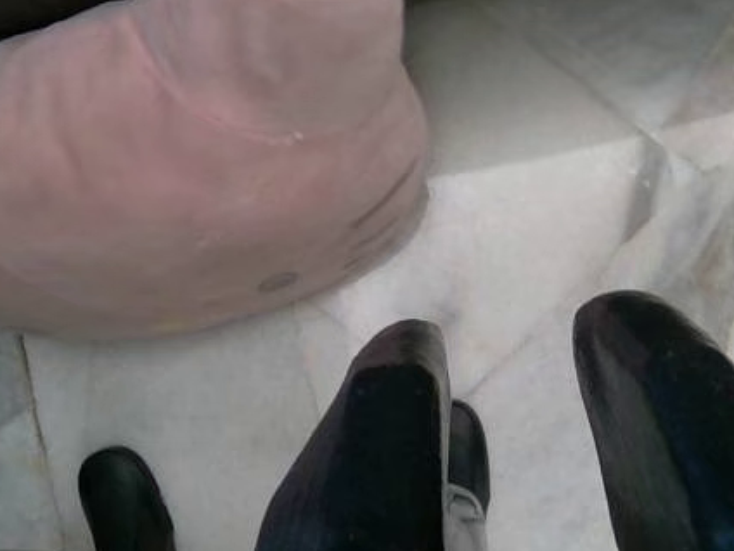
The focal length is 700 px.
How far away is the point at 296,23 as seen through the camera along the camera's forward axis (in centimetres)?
34.4

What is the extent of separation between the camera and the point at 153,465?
0.65 meters

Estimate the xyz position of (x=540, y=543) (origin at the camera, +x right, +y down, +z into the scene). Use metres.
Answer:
(0.156, 0.240, 0.601)

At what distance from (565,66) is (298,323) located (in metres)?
0.35

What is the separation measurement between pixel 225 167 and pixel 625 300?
13.68 inches

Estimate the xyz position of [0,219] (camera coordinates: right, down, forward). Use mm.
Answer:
(-213, -33, 417)

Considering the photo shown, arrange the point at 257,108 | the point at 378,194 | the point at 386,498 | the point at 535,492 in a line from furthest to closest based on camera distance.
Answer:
the point at 535,492 > the point at 378,194 > the point at 257,108 > the point at 386,498

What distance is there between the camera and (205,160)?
0.40m

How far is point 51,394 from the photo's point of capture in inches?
26.36

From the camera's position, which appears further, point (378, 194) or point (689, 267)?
point (689, 267)

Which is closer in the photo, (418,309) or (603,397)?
(603,397)

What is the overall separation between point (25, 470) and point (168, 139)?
44.2 cm

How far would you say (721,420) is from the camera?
6.2cm

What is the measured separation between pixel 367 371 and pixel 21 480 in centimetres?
70.7

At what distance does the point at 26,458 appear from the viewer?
0.67 m

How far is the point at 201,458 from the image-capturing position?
0.65m

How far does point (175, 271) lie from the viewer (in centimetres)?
46.8

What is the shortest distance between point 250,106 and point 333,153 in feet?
0.22

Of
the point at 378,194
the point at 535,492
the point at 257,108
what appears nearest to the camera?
the point at 257,108

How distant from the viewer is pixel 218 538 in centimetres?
64.2

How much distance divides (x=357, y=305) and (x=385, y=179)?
0.638 ft

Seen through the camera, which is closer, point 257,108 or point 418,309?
point 257,108

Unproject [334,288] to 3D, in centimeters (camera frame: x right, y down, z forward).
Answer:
(-2.9, 1.2, 64.8)
